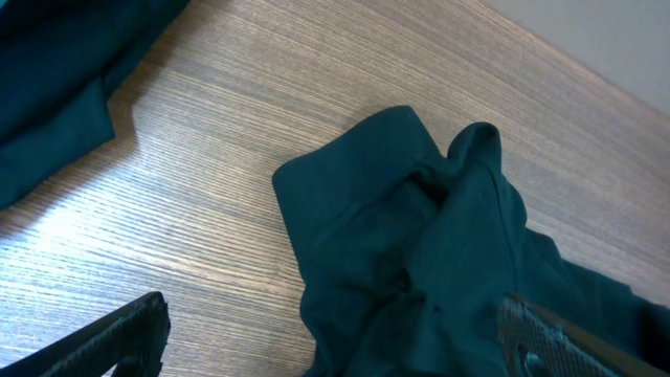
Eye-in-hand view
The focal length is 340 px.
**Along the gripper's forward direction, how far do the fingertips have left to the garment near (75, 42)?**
0.135 m along the approach axis.

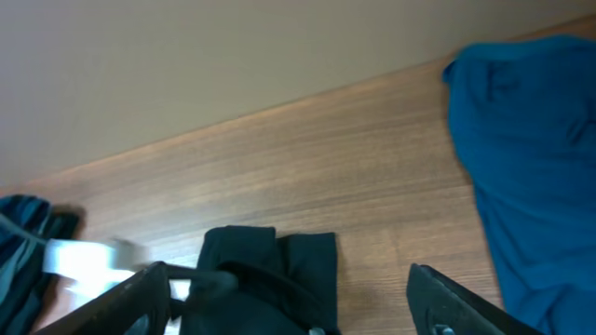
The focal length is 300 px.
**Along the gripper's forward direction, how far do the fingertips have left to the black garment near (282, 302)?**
0.192 m along the approach axis.

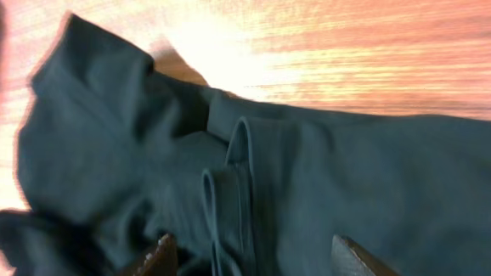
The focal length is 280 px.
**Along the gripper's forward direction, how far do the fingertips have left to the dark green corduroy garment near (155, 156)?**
0.088 m along the approach axis.

